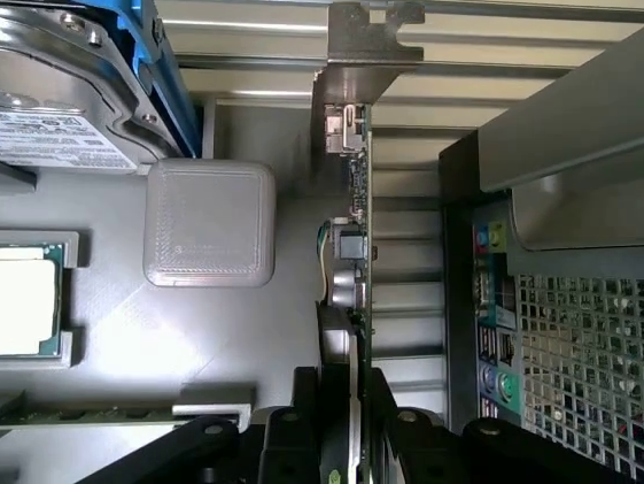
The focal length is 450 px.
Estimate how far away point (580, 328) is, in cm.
15.8
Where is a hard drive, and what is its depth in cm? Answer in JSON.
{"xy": [59, 73], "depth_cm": 10.8}
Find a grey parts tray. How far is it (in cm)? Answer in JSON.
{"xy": [209, 224], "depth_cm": 9.8}
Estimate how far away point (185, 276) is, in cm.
9.7
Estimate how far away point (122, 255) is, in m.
0.23
